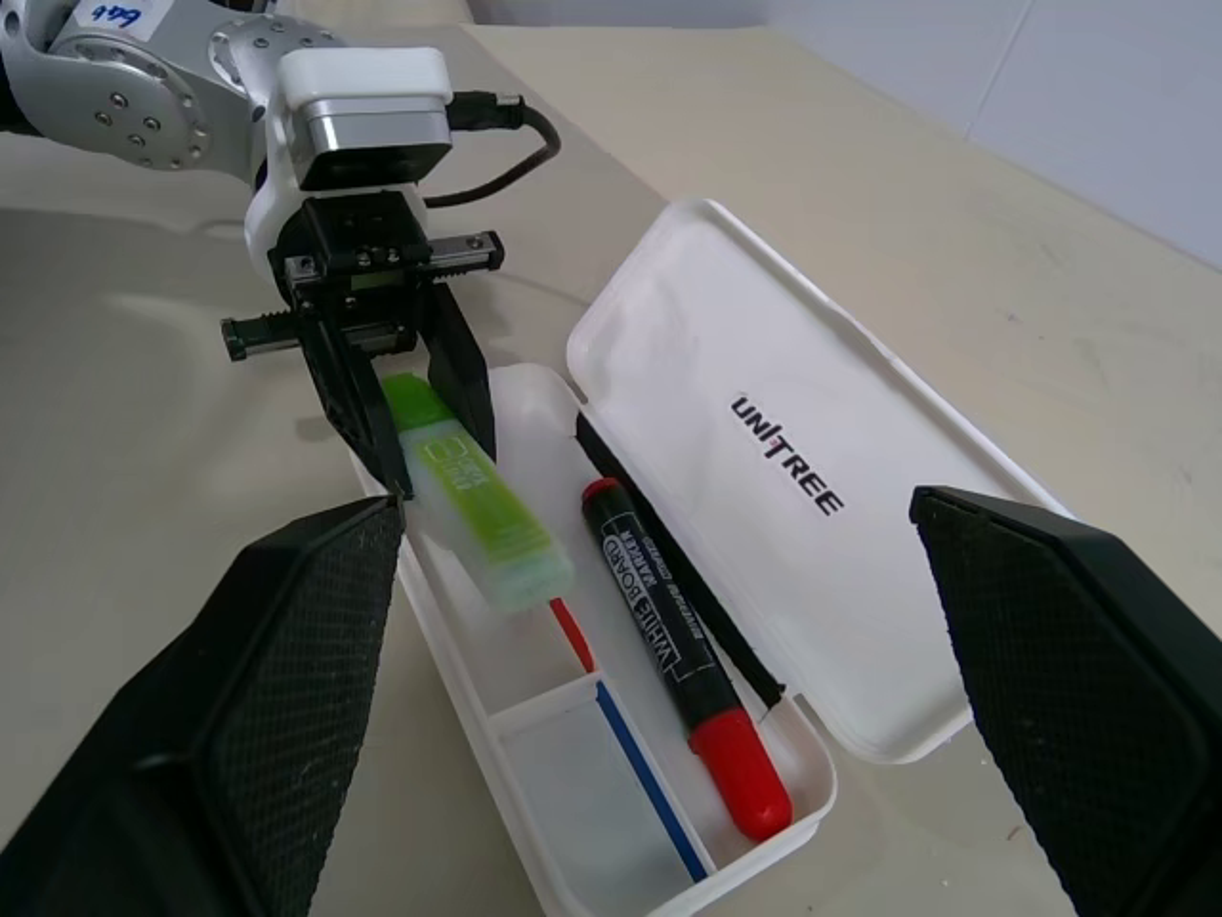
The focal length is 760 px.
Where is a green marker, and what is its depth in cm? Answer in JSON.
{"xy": [510, 554], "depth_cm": 21.0}
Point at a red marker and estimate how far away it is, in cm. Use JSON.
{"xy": [722, 736], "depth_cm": 20.8}
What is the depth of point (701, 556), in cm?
26.7
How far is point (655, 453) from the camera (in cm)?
28.7
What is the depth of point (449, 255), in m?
0.271
